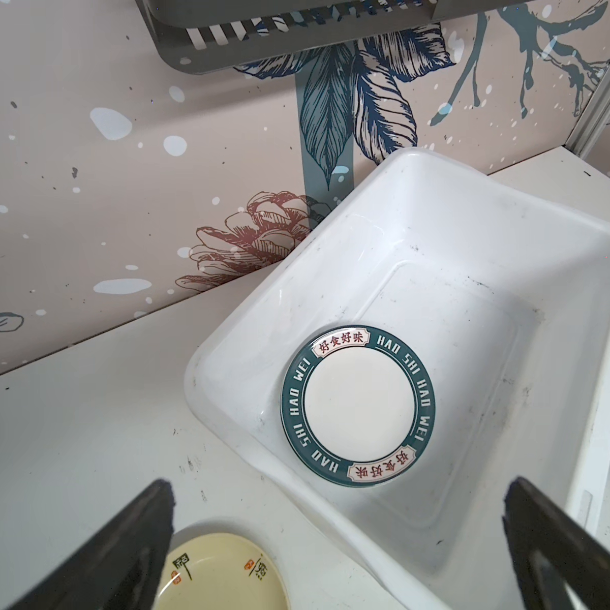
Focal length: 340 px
Picture-wise, does getting the white plastic bin at (496, 278) to the round lettered plate at (357, 390) require moving it down or up?
Answer: down
is a 3 inches opening between the fingers too small for the round lettered plate at (357, 390)? (yes/no)
Answer: yes
Imagine someone sliding the round lettered plate at (357, 390) over to the white plastic bin at (496, 278). Right or left, in the image?
Answer: right
